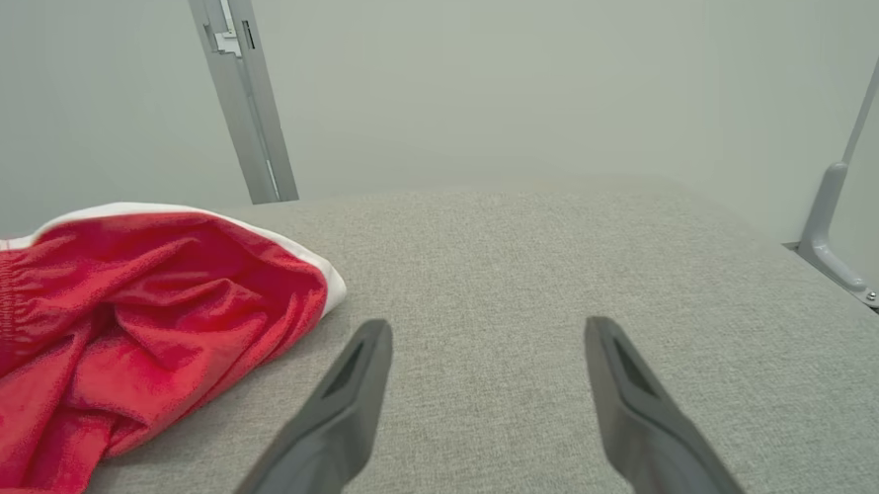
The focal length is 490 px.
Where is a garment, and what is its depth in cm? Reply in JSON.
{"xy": [99, 320], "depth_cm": 22.6}
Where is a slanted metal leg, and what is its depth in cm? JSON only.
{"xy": [814, 243], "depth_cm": 95.5}
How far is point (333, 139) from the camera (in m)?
0.75
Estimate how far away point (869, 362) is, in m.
0.27
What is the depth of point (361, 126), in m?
0.74
